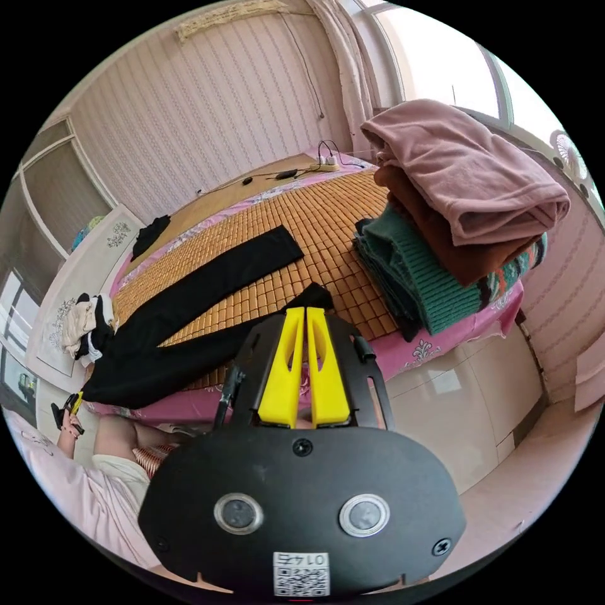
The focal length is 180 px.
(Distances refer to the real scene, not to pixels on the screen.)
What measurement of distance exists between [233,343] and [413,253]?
14.61 inches

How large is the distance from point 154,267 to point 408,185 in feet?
3.930

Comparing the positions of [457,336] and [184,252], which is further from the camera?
[184,252]

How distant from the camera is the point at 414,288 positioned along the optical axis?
0.750 ft

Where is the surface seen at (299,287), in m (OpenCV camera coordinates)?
(-0.013, -0.049, 0.417)

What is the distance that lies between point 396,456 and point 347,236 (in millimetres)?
512

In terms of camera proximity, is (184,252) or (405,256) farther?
(184,252)

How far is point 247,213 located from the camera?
2.477 feet

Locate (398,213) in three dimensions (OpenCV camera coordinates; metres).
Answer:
(0.164, -0.165, 0.259)

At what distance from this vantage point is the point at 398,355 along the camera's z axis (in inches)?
11.74

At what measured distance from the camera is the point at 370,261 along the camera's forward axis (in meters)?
0.340

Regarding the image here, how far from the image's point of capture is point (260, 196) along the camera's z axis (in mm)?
849

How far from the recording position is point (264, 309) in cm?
40.8

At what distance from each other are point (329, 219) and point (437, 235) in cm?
43.8

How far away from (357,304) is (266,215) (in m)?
0.578

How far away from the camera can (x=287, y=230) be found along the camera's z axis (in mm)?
564

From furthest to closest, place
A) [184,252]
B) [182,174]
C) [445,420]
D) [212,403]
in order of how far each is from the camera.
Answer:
[182,174]
[184,252]
[445,420]
[212,403]

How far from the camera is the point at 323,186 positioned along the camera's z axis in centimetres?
72.4

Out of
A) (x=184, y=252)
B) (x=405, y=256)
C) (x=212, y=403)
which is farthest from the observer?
(x=184, y=252)

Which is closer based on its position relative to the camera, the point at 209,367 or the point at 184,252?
the point at 209,367

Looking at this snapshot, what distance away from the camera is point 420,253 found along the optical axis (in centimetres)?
21.4

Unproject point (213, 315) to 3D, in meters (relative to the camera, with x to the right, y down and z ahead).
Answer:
(-0.248, 0.018, 0.443)

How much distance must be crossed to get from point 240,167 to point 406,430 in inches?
89.95
